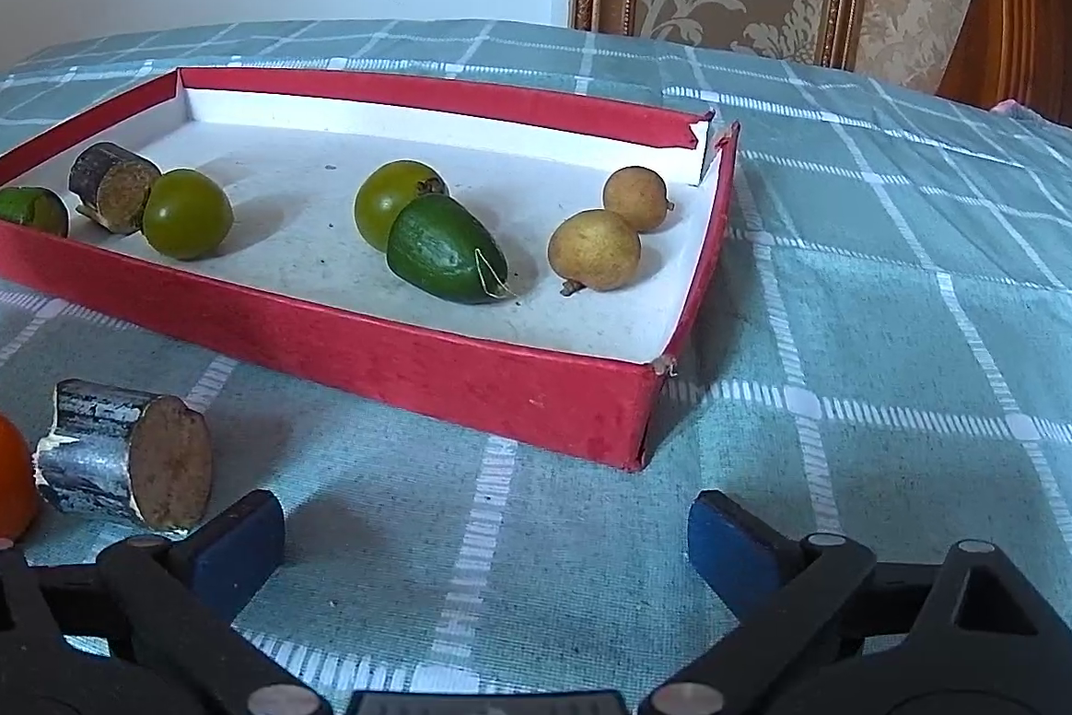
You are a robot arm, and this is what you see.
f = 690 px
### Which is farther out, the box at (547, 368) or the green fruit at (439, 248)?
That's the green fruit.

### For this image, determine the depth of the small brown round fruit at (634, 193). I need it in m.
Close to 0.253 meters.

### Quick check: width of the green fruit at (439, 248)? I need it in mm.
Just about 28 millimeters.

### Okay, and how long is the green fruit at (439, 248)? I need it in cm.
4.2 centimeters.

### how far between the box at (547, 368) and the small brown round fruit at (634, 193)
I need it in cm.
It's about 12.3 centimeters.

